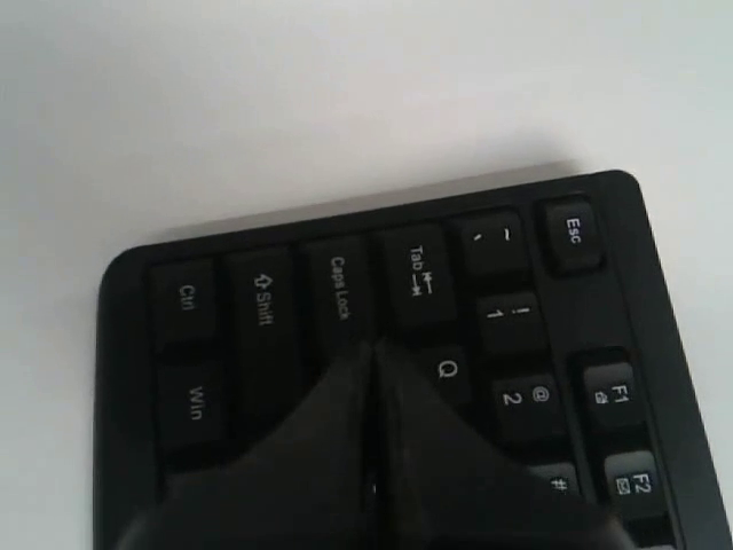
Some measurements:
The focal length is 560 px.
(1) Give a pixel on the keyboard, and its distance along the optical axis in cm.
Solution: (263, 305), 13.8cm
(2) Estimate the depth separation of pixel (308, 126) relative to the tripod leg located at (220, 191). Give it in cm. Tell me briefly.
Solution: There isn't a tripod leg in this view.
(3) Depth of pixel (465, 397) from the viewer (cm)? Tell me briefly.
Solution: Its depth is about 13.1cm.
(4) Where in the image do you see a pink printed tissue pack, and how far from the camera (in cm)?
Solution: I can't find the pink printed tissue pack in this picture.
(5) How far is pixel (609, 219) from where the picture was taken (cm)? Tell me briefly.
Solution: The camera is 14.0cm from pixel (609, 219).
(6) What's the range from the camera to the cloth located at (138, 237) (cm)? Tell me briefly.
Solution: I don't see the cloth anywhere in the frame.
